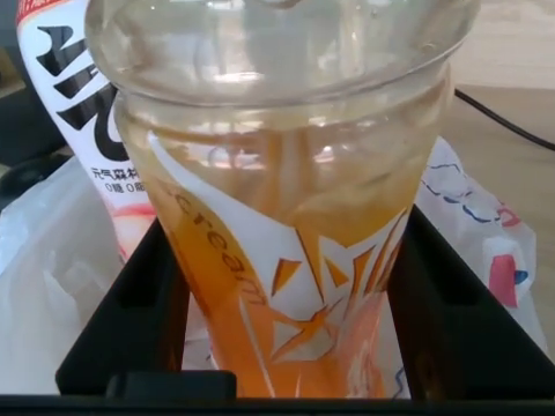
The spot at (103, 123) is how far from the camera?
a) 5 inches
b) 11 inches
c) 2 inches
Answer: a) 5 inches
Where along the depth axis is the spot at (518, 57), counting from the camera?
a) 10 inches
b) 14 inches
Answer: b) 14 inches
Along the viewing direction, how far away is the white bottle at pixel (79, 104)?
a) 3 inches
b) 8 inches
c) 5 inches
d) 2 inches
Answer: c) 5 inches
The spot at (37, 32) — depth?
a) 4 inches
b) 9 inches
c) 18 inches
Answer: a) 4 inches
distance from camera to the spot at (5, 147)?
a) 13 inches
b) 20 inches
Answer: a) 13 inches
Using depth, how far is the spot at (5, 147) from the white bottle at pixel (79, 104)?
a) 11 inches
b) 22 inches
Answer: a) 11 inches
